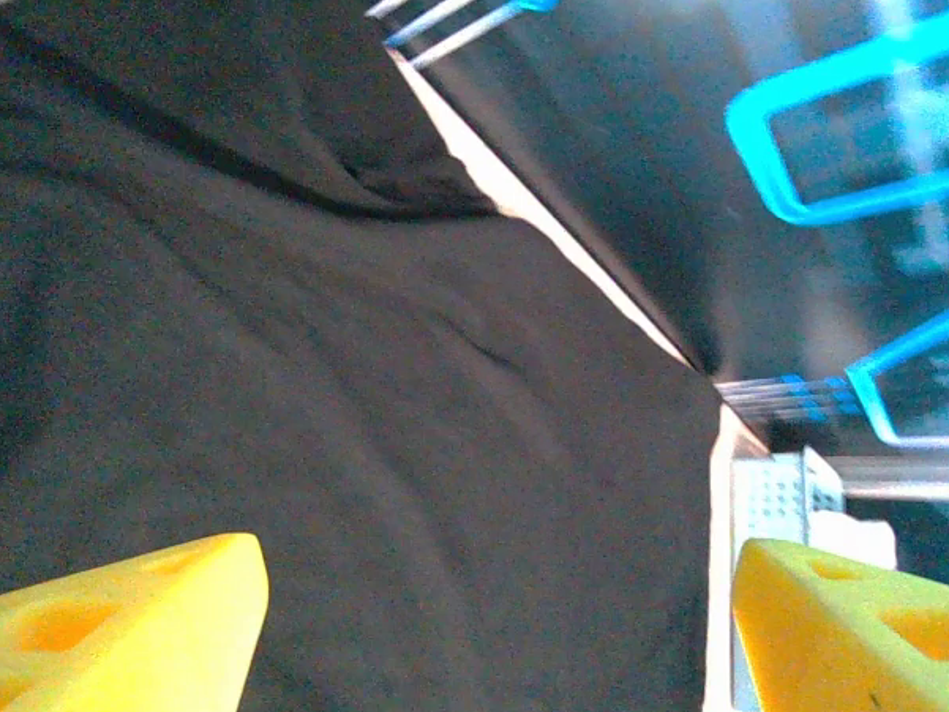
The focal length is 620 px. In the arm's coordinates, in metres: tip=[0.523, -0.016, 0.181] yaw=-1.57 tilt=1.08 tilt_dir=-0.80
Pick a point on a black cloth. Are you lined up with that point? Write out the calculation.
Black cloth: pixel (378, 406)
Where the gripper would land, going straight down: (69, 508)
Gap right in the picture ≈ 0.132 m
Gap up in the picture ≈ 0.043 m
Picture right, in the arm's axes = (cos(yaw), sin(yaw)) = (cos(-1.57), sin(-1.57)) = (0.001, -1.000)
Picture up, in the arm's axes = (-sin(yaw), cos(yaw)) = (1.000, 0.001)
Move = gap right · picture right + gap up · picture up = 0.132 · (0.001, -1.000) + 0.043 · (1.000, 0.001) = (0.043, -0.132) m
New position = tip + move = (0.523, -0.016) + (0.043, -0.132) = (0.566, -0.148) m
Length of the move = √(0.043² + (-0.132)²) = 0.139 m
Lined up (within 0.02 m)? 0.139 ≥ 0.02, so no
